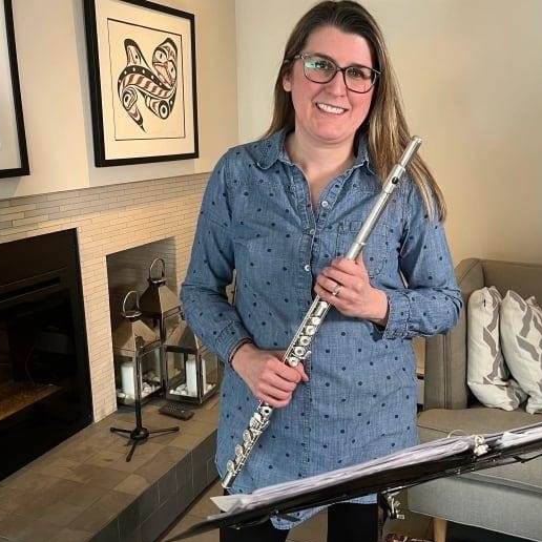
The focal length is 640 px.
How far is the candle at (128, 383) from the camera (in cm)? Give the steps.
Opposite edges: (127, 362), (127, 398)
True size: about 14.5 cm
Size in pixels = 398 - 362 = 36 px
Distance from the camera = focal length * true size / size in pixels = 640 * 14.5 / 36 = 257.8 cm
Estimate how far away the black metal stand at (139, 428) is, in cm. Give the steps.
Opposite edges: (125, 460), (179, 427)
True size: about 23.2 cm
Size in pixels = sqrt((179 - 125)^2 + (460 - 427)^2) = 63 px
Distance from the camera = focal length * true size / size in pixels = 640 * 23.2 / 63 = 235.7 cm
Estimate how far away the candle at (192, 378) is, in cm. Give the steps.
Opposite edges: (190, 354), (192, 396)
True size: about 17.8 cm
Size in pixels = sqrt((192 - 190)^2 + (396 - 354)^2) = 42 px
Distance from the camera = focal length * true size / size in pixels = 640 * 17.8 / 42 = 271.2 cm
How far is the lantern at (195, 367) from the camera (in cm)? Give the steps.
Opposite edges: (183, 320), (183, 403)
True size: about 34.8 cm
Size in pixels = 403 - 320 = 83 px
Distance from the camera = focal length * true size / size in pixels = 640 * 34.8 / 83 = 268.3 cm
